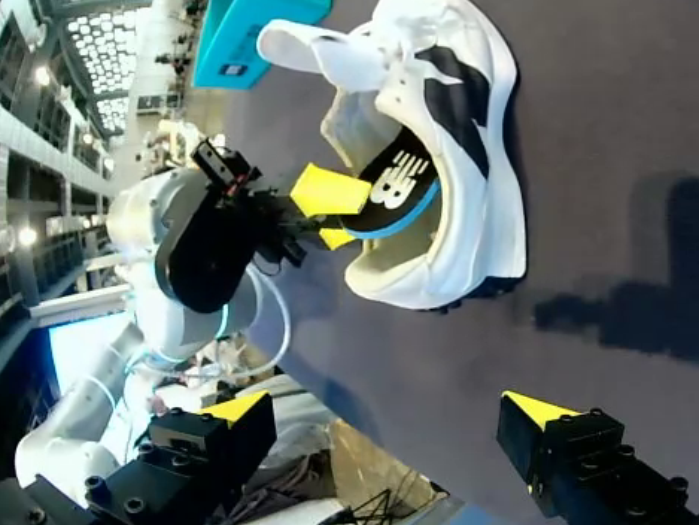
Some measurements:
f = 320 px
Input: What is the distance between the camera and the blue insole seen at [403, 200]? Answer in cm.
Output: 16.5 centimeters
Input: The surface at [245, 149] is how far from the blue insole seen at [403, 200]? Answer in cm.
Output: 62.6 centimeters
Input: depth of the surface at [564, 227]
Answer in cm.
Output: 17.7 centimeters
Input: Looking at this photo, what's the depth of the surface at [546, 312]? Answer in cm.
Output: 19.4 centimeters
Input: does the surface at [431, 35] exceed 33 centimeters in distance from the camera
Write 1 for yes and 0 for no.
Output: 0
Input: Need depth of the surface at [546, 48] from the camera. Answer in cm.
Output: 15.7 centimeters
